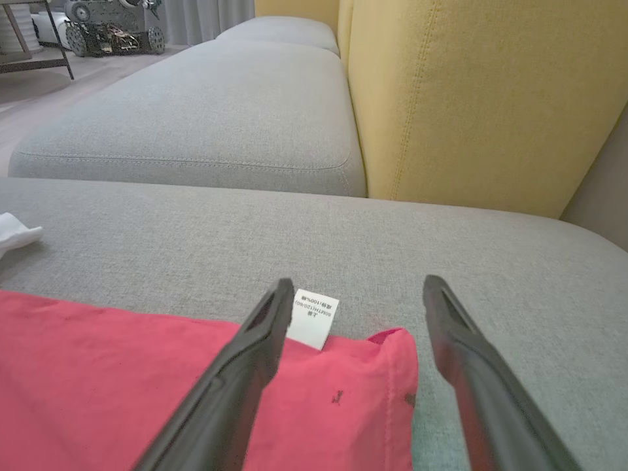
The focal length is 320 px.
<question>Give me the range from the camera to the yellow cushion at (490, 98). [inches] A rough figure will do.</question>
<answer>Estimated at 15 inches.</answer>
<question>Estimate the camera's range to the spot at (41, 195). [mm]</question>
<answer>Somewhere near 337 millimeters.</answer>
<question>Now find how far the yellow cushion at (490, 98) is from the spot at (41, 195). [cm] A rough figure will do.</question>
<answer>It's about 49 centimeters.</answer>
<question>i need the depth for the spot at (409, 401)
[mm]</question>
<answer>Close to 142 millimeters.</answer>
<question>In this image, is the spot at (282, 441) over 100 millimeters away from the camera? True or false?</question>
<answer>true</answer>
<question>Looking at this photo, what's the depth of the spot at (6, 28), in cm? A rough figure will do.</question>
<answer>Somewhere near 259 centimeters.</answer>
